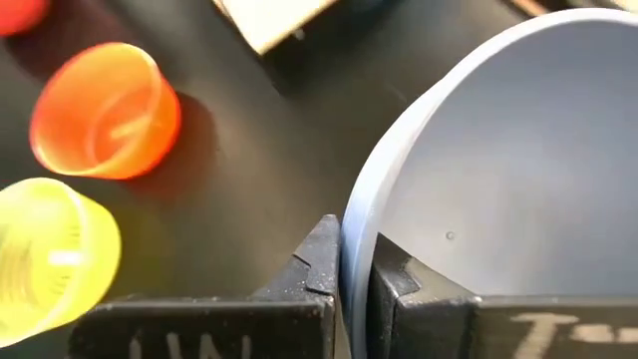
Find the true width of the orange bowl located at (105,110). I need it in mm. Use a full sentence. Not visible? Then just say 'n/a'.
The orange bowl located at (105,110) measures 119 mm across.

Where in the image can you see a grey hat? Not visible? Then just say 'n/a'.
n/a

